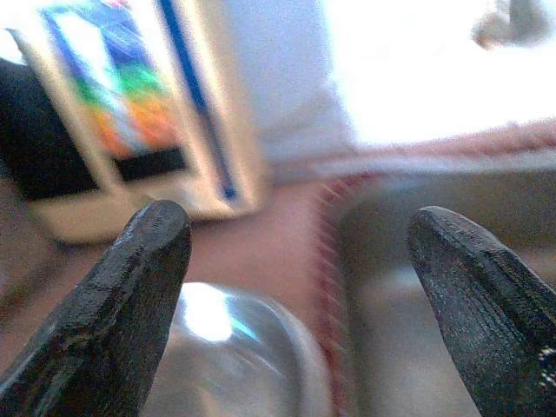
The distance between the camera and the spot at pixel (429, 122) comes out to 0.436 m.
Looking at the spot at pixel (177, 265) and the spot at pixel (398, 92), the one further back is the spot at pixel (398, 92).
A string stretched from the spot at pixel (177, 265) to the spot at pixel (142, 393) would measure 0.028 m.
